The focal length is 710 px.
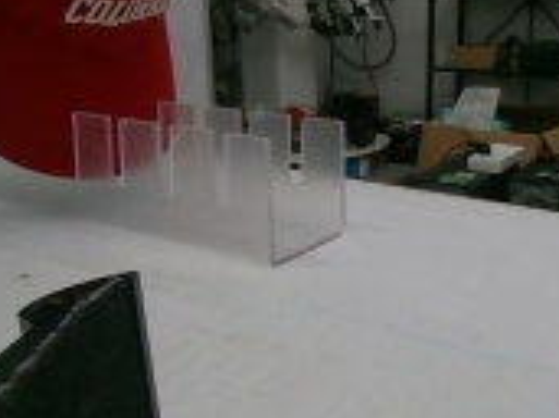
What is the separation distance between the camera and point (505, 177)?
5.867 ft

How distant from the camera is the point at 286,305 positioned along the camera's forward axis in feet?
1.065

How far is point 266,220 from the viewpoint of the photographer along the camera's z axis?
1.197ft

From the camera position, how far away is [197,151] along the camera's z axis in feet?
1.259

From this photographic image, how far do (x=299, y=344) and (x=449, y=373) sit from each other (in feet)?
0.206

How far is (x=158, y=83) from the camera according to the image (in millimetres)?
483

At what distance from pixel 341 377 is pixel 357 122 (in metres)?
3.219

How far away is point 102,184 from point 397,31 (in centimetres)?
329.1

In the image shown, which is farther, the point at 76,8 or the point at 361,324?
the point at 76,8

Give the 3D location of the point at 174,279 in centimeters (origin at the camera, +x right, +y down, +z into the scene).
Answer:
(-5.0, 3.5, 36.4)

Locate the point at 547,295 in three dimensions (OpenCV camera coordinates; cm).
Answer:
(12.6, 4.0, 31.8)

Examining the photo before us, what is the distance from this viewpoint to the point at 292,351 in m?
0.283

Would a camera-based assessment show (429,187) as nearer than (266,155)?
No

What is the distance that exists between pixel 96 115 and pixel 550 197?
1.532 metres

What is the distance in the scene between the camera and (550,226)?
41.5cm

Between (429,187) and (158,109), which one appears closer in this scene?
(158,109)

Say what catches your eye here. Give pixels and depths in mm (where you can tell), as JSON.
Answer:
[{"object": "clear plastic slotted rack", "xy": [210, 181]}, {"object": "red cap", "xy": [14, 11], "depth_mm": 426}]

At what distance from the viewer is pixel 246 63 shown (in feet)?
10.913
